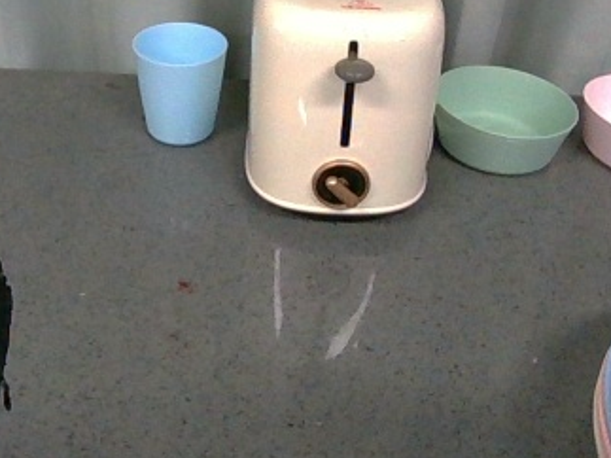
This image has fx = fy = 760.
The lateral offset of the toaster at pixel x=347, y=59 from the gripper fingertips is 52 mm right.
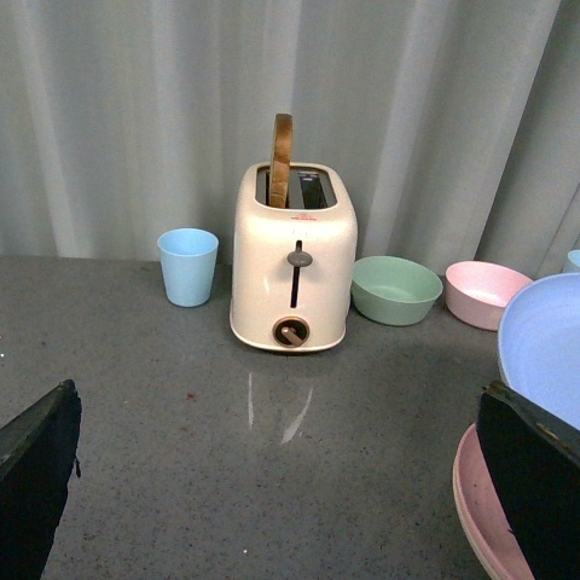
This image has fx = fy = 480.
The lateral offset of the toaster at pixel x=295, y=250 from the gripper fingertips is 52 mm right.
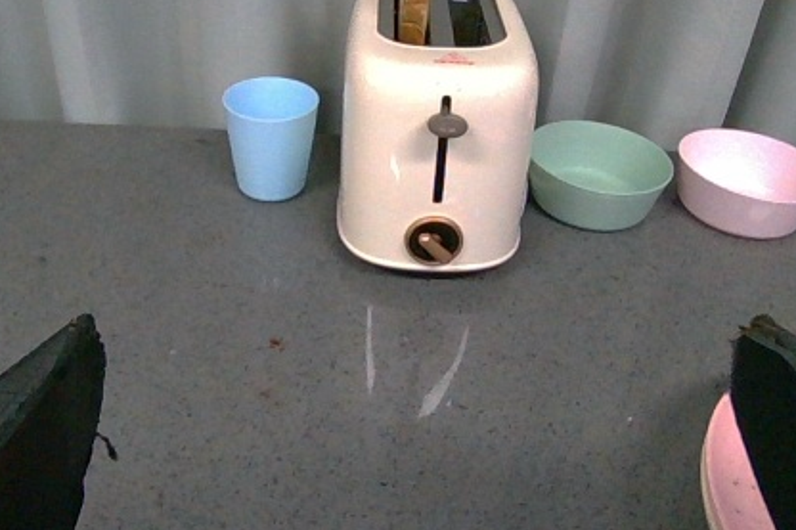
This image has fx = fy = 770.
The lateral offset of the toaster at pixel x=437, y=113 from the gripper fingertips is 49 mm right.
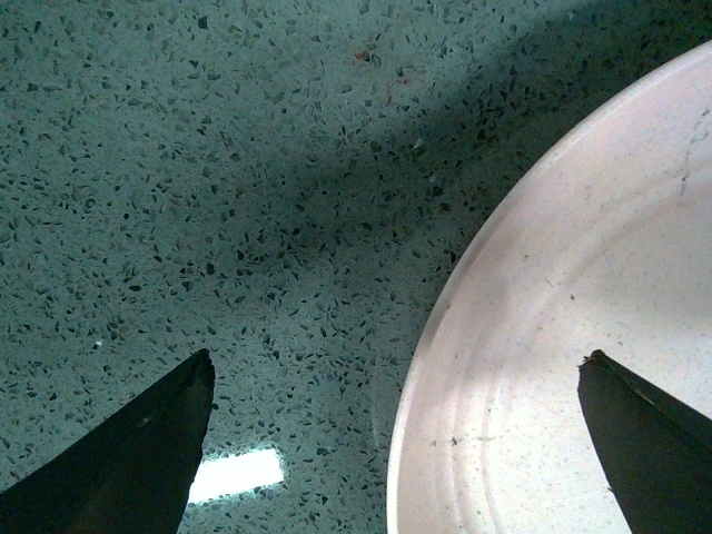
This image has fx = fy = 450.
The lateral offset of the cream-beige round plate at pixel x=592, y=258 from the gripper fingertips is 58 mm right.
